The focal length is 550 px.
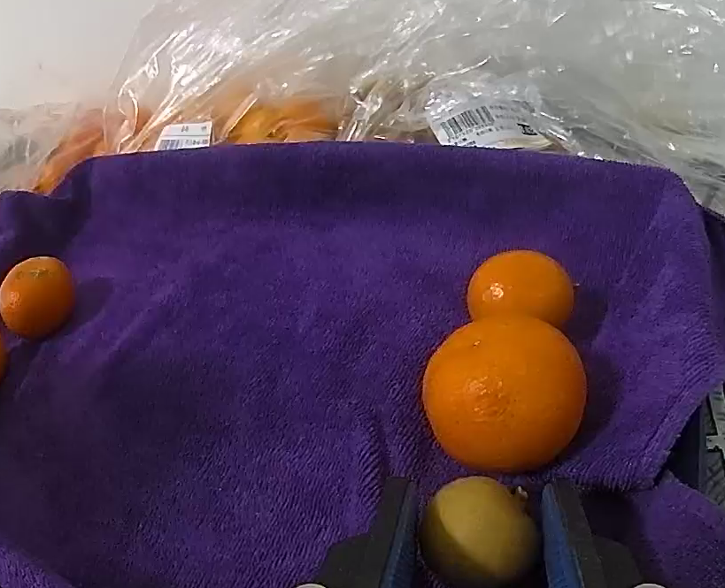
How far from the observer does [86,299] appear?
24.8 cm

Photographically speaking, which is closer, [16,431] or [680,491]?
[680,491]

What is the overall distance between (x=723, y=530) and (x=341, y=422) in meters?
0.110

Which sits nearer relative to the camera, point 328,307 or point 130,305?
point 328,307

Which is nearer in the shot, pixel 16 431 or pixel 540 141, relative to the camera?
pixel 16 431

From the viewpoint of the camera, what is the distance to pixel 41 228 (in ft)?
0.899

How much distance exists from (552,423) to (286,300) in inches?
4.84

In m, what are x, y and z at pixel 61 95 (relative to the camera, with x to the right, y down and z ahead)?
(-0.295, -0.192, 0.440)

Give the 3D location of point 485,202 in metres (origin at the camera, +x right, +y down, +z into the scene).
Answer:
(0.048, -0.037, 0.212)

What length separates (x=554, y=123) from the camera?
22.5 cm

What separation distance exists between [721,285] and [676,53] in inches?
5.62

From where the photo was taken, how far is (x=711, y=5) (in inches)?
7.85

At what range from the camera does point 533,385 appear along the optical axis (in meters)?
0.118

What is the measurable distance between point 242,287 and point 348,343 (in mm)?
62

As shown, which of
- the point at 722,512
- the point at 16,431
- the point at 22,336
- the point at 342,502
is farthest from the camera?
the point at 22,336

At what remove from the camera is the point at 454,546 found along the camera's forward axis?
0.324 feet

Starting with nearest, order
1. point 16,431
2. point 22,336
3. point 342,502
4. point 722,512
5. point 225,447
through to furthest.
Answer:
point 722,512 < point 342,502 < point 225,447 < point 16,431 < point 22,336

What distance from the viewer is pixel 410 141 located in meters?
0.242

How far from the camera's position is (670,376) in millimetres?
117

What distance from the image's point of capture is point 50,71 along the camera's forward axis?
0.428 meters

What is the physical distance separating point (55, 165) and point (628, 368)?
14.45 inches

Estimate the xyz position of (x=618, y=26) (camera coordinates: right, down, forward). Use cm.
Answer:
(12.0, -14.0, 23.1)

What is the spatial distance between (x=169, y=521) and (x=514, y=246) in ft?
0.510
